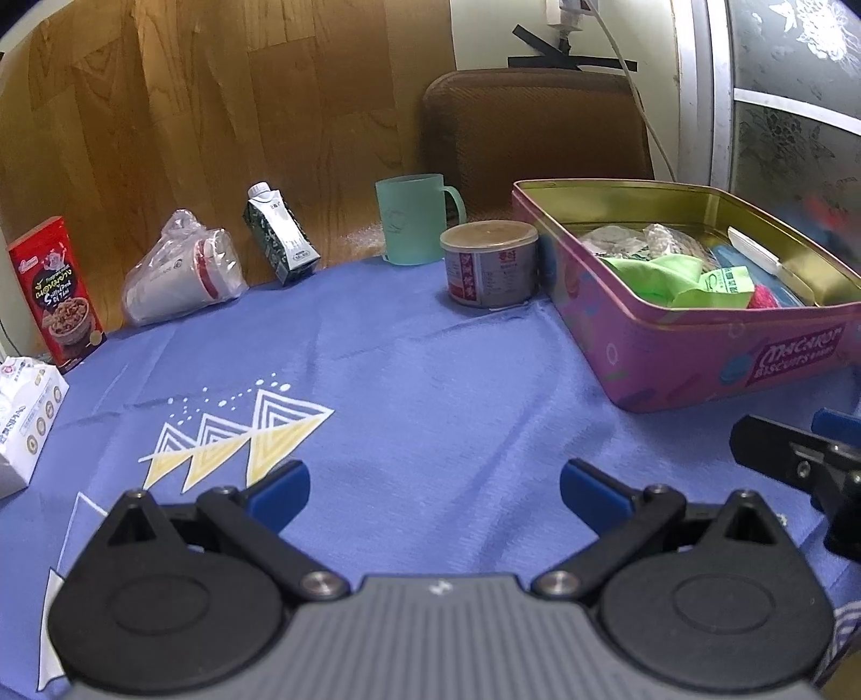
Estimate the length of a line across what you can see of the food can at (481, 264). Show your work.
Real span ≈ 7.6 cm
Edge pixels: (445, 264), (536, 264)
Apparent span = 536 − 445 = 91 px
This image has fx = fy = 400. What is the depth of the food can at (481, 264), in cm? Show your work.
Distance from the camera = focal length × real span / apparent span = 400 × 7.6 / 91 = 33.4 cm
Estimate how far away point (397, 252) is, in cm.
45.0
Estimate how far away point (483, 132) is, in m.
0.456
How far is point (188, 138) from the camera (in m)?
0.383
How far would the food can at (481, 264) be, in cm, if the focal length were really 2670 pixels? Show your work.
Distance from the camera = focal length × real span / apparent span = 2670 × 7.6 / 91 = 223.0 cm
